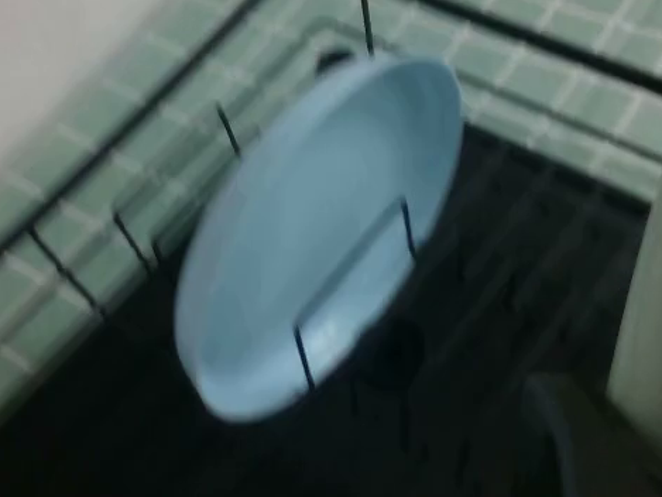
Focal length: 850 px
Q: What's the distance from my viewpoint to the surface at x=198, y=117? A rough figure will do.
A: 55 cm
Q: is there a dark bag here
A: no
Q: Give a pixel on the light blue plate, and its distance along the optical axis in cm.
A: x=314, y=239, 39 cm
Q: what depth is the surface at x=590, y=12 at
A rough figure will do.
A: 54 cm
